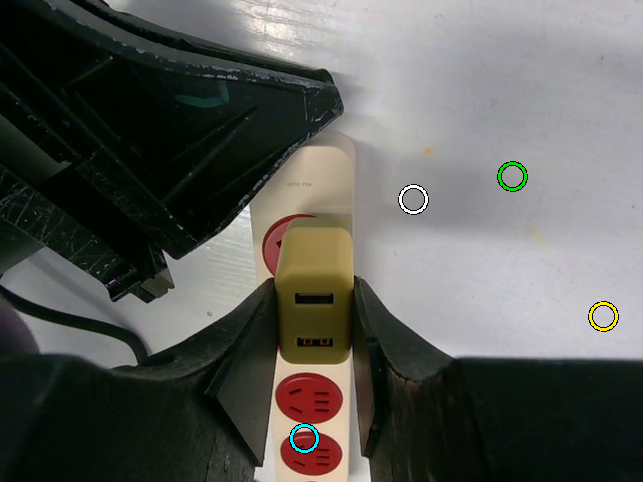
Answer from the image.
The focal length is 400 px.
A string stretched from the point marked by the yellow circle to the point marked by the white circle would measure 0.130m.
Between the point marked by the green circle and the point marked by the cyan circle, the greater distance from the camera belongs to the point marked by the cyan circle.
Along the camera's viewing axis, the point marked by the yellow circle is 0.218m out.
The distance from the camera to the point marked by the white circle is 0.196m.
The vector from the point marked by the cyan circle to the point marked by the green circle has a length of 0.175m.
